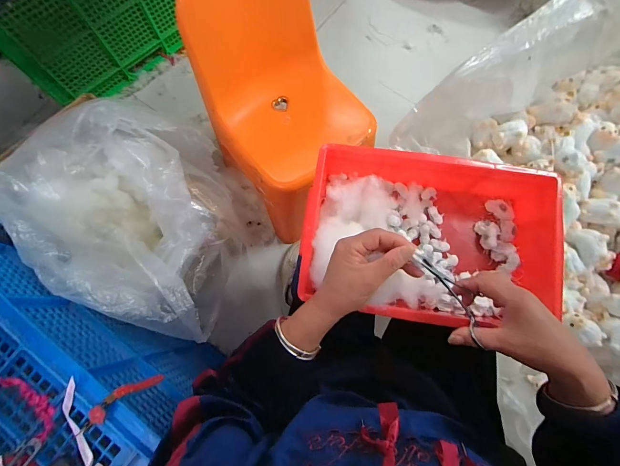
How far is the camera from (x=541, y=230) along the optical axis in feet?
1.541

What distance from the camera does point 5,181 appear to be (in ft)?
1.923

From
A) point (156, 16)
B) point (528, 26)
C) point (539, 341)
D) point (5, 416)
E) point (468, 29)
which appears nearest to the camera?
point (539, 341)

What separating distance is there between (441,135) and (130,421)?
885 mm

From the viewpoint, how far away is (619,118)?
34.03 inches

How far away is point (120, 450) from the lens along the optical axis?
0.397m

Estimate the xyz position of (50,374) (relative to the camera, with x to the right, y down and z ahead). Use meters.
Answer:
(-0.345, 0.187, 0.411)

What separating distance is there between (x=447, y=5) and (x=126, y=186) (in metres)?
1.370

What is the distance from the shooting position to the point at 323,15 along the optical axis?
4.193ft

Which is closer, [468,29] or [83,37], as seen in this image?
[83,37]

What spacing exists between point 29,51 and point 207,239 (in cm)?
77.9

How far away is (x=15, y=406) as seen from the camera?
423 millimetres

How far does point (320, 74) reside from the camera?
763 millimetres

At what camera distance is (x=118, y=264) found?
2.282 ft

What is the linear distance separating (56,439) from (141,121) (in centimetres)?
60.3

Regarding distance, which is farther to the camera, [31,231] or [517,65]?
[517,65]

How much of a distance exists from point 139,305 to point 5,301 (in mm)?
184

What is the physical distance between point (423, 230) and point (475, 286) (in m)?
0.165

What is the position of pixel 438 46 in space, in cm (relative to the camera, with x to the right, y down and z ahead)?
(50.1, -72.7, 120.6)

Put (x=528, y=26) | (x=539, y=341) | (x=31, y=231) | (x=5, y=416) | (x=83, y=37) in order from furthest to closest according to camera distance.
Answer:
(x=83, y=37), (x=528, y=26), (x=31, y=231), (x=5, y=416), (x=539, y=341)

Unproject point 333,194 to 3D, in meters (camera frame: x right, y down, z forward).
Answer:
(0.037, -0.060, 0.481)

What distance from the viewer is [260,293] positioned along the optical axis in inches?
38.57

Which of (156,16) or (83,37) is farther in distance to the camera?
(156,16)
